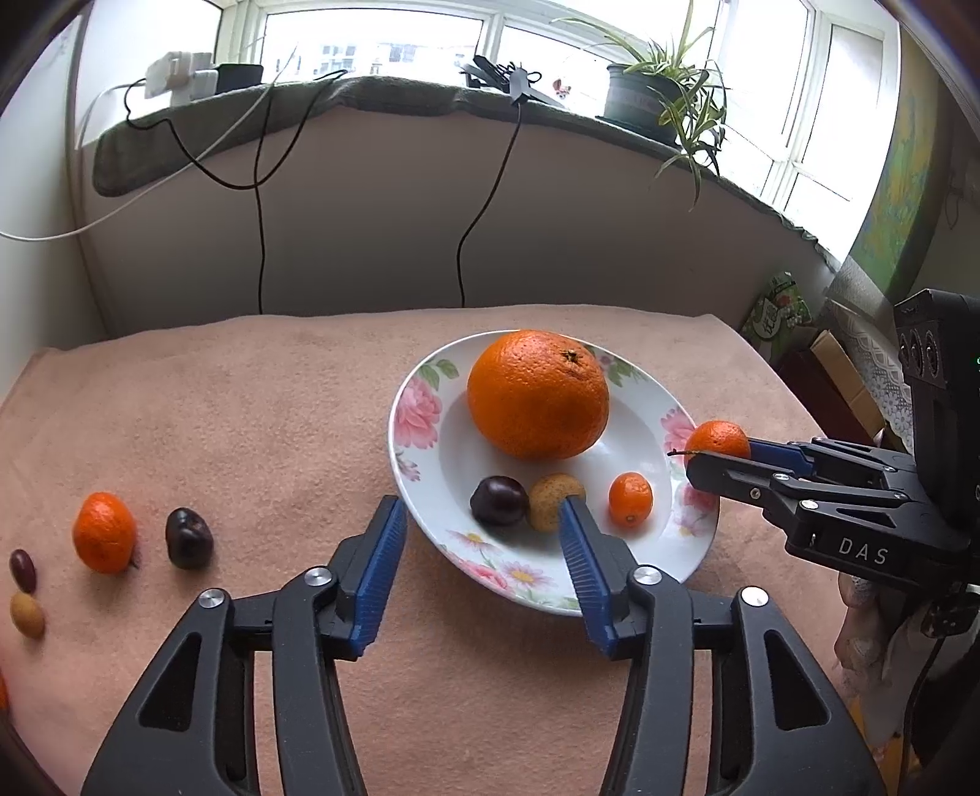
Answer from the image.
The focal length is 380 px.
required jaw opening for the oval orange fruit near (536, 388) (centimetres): 7.0
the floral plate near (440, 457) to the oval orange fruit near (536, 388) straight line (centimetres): 5.5
